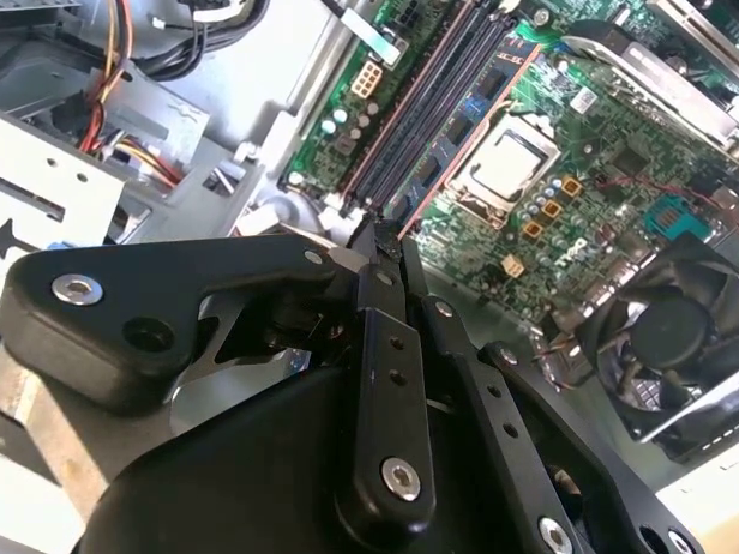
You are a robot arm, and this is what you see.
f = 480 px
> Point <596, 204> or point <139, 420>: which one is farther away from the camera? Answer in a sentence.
Point <596, 204> is further.
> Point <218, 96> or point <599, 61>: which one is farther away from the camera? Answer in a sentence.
Point <218, 96> is further.
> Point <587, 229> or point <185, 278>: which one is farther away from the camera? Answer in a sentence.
Point <587, 229> is further.
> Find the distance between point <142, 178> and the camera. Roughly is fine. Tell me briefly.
About 12 inches.
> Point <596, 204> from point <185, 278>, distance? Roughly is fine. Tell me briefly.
12 inches
